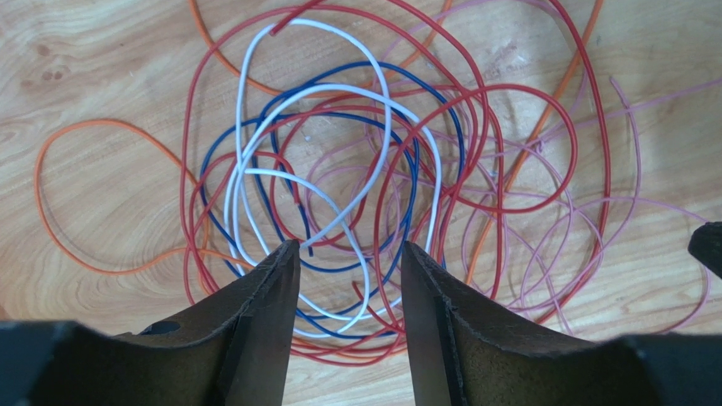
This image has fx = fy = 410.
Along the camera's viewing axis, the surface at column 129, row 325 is 225 millimetres out.
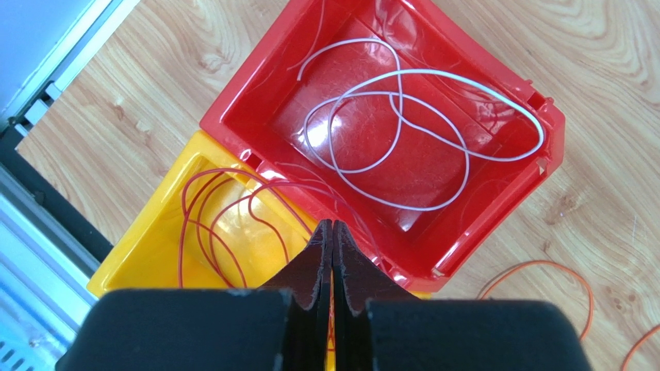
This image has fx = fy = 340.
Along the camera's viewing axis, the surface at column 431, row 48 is 178 millimetres out.
